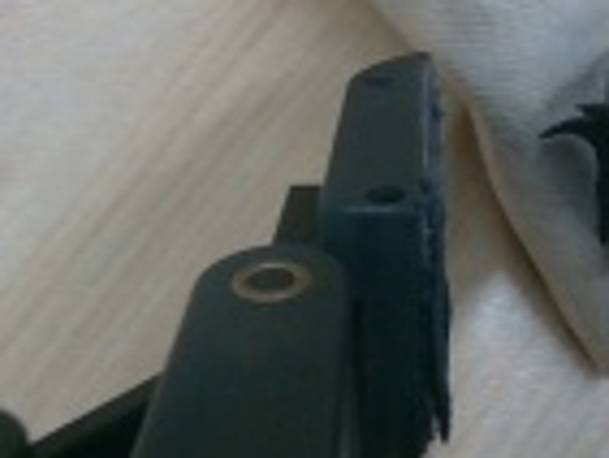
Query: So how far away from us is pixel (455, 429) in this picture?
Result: 12 cm.
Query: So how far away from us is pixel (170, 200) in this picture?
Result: 12 cm.
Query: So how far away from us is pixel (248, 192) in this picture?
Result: 12 cm.
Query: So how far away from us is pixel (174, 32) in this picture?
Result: 12 cm.
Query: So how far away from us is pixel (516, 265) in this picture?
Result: 12 cm.
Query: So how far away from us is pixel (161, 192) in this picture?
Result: 12 cm.
